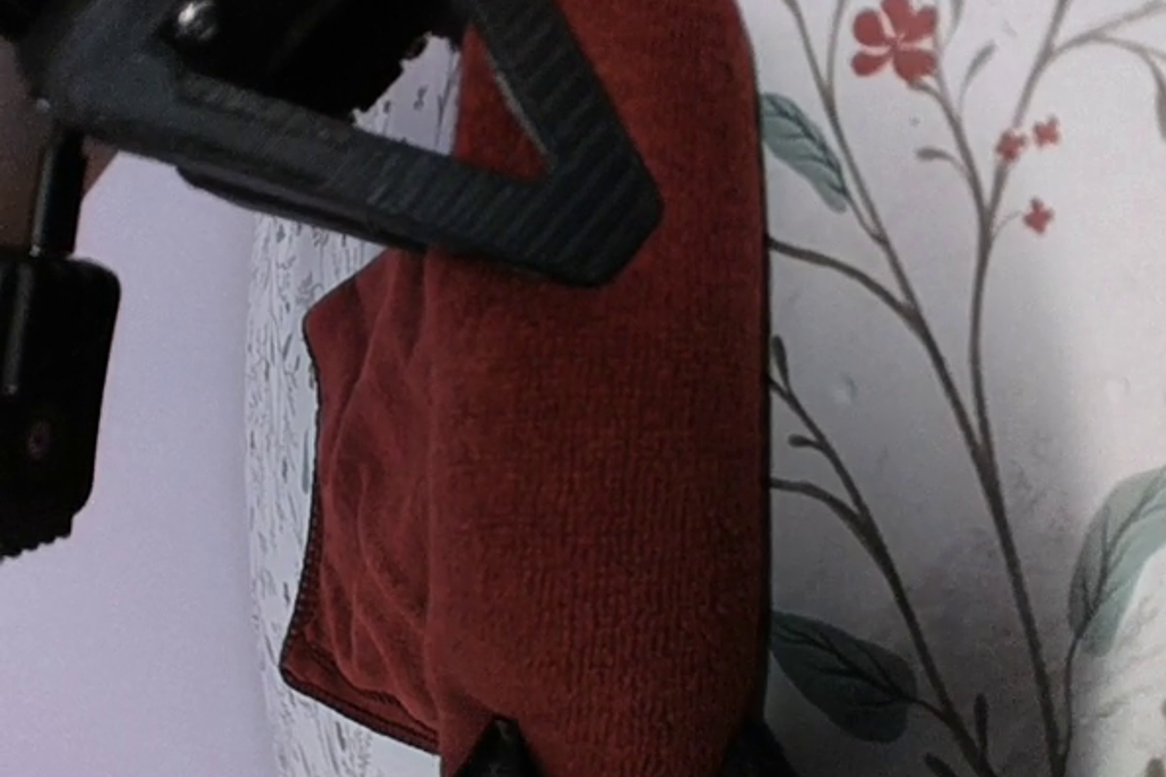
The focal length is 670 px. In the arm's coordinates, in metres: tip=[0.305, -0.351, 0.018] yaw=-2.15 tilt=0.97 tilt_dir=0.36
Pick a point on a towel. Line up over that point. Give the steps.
Towel: at (538, 552)
Spot straight below the gripper: (693, 709)
Error right in the picture: about 0.004 m
Error up in the picture: about 0.031 m
Picture right, in the arm's axes = (cos(yaw), sin(yaw)) = (cos(-2.15), sin(-2.15)) = (-0.547, -0.837)
Picture up, in the arm's axes = (-sin(yaw), cos(yaw)) = (0.837, -0.547)
Move = error right * picture right + error up * picture up = 0.004 * (-0.547, -0.837) + 0.031 * (0.837, -0.547) = (0.024, -0.020) m
New position = tip + move = (0.305, -0.351) + (0.024, -0.020) = (0.329, -0.371) m
Length of the move = sqrt(0.024^2 + (-0.020)^2) = 0.031 m
Lined up before the move (within 0.02 m)? 0.031 >= 0.02, so no
